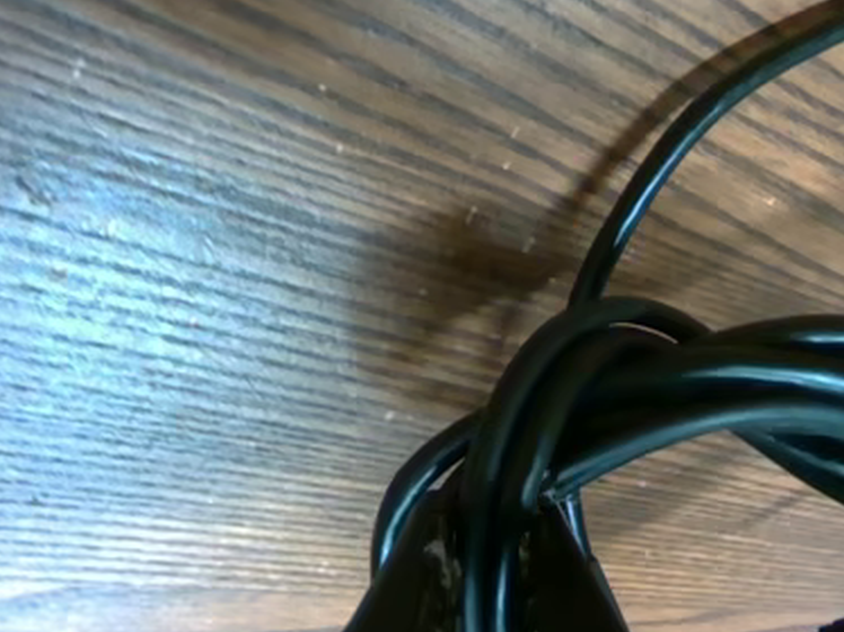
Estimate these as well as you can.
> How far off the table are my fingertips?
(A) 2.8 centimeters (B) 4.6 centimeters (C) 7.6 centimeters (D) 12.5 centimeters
(B) 4.6 centimeters
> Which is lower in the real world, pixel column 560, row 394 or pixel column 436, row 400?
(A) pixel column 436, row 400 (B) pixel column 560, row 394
(A) pixel column 436, row 400
